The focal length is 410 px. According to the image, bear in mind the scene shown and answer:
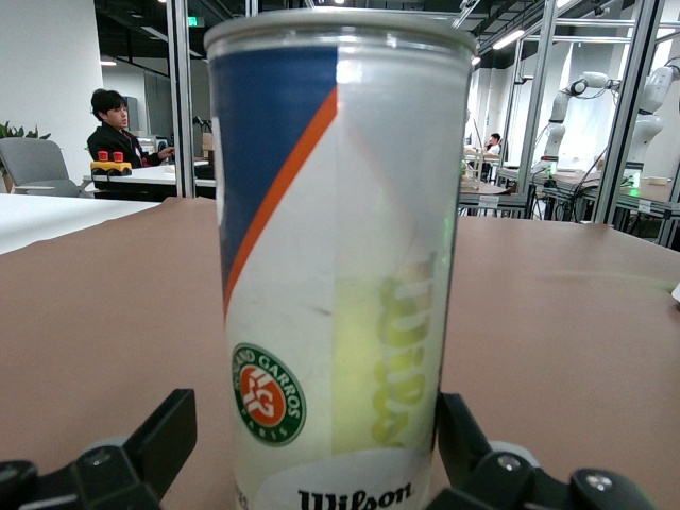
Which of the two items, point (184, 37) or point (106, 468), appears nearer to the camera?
point (106, 468)

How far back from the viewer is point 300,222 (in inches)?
3.54

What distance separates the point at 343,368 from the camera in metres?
0.10

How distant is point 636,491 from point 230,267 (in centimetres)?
11.0

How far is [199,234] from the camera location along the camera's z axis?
2.586ft

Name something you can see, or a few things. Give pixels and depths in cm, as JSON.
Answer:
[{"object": "can", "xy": [340, 266], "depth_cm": 9.2}, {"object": "ball", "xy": [373, 360], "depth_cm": 10.1}]

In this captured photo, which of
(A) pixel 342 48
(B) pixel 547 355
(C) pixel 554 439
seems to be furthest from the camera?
(B) pixel 547 355

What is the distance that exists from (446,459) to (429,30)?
0.414ft

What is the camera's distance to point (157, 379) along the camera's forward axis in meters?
0.32

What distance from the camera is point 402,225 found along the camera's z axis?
93 mm

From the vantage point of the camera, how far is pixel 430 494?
22.5 centimetres

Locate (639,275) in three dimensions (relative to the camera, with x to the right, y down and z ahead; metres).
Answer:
(0.475, 0.026, 0.656)

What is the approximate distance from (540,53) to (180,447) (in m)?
2.05

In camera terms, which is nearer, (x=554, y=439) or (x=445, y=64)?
(x=445, y=64)

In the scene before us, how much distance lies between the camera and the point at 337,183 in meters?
0.09

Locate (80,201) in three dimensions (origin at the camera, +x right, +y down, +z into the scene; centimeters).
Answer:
(-70.8, -15.7, 109.9)

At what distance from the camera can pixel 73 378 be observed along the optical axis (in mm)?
316

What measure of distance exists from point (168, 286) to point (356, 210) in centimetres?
48.5
